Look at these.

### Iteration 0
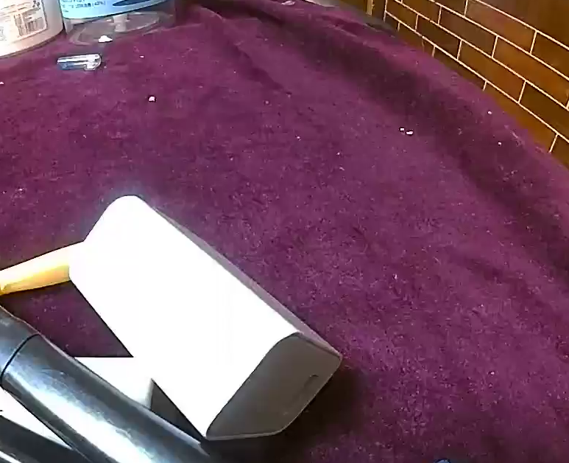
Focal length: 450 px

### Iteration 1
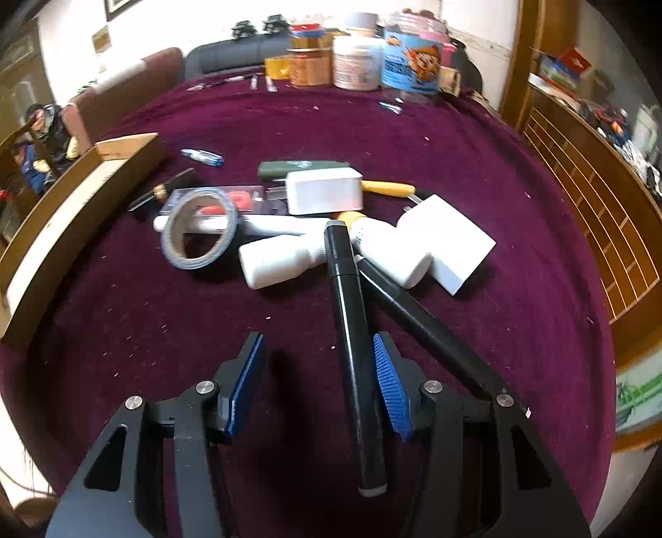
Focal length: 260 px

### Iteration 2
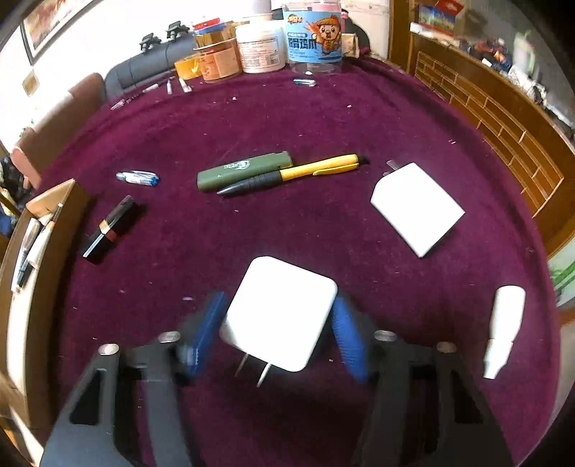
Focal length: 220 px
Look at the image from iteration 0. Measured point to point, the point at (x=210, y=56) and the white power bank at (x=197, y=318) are 249 millimetres apart.

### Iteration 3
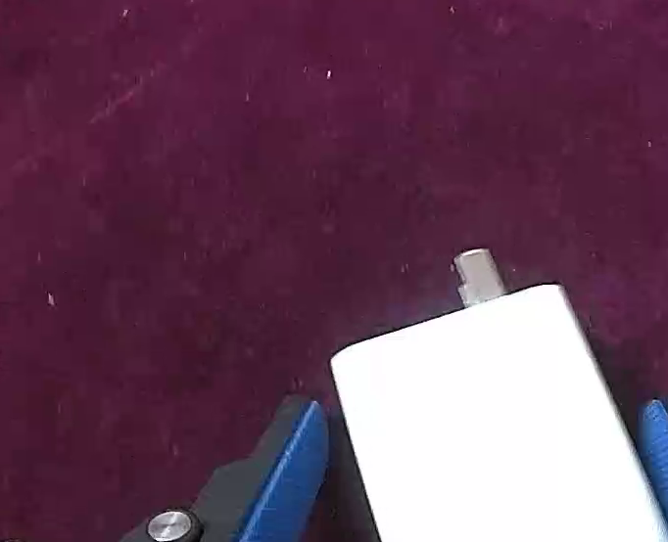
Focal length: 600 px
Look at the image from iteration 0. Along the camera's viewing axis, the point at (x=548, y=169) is 190 millimetres out.
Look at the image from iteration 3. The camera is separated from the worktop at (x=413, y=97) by 167 millimetres.
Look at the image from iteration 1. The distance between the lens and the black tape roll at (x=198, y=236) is 178 millimetres.
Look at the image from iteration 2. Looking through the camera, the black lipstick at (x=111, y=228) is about 153 millimetres away.
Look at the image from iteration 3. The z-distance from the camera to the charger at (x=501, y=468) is 93 millimetres.
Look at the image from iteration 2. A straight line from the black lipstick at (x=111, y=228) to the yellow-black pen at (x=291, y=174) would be 160 millimetres long.
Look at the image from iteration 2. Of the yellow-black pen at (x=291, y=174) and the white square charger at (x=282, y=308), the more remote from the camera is the yellow-black pen.
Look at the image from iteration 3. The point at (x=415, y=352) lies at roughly 107 millimetres from the camera.
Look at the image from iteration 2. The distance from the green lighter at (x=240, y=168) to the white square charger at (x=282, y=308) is 116 millimetres.
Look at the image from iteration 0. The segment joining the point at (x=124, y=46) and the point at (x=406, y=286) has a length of 277 millimetres.
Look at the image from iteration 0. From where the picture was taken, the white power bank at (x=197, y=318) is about 83 millimetres away.
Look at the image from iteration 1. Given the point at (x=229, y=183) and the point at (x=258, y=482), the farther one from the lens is the point at (x=229, y=183).
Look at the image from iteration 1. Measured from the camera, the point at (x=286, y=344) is 132 millimetres away.
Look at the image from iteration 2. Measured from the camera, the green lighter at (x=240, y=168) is 168 millimetres away.
